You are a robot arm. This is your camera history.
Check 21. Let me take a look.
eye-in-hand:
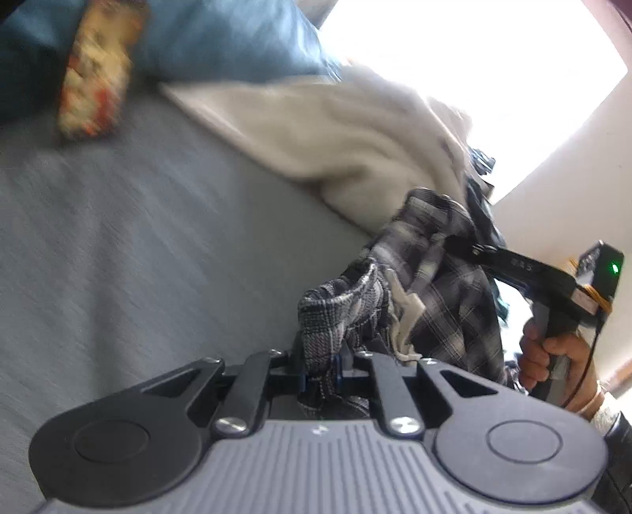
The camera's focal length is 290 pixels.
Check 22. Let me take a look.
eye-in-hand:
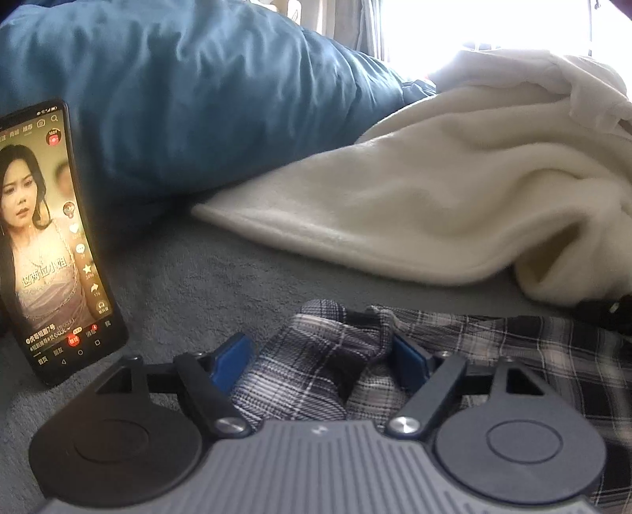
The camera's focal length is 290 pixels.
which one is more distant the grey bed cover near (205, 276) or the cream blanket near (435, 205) cream blanket
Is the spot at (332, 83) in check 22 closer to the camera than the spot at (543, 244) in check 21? Yep
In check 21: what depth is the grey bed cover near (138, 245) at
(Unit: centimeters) 18.0
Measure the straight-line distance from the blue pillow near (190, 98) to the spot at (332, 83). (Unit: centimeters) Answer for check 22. 18.3
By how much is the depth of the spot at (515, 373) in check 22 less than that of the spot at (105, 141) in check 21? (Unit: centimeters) 12.6
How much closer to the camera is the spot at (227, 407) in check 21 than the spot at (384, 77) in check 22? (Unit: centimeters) 35.1
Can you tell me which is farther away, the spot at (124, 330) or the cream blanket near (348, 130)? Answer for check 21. cream blanket near (348, 130)
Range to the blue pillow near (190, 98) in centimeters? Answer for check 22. 17.9
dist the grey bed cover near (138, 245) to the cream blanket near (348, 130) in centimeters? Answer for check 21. 32.8
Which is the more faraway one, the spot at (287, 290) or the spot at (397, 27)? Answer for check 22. spot at (397, 27)
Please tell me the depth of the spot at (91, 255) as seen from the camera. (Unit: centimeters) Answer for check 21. 15.1
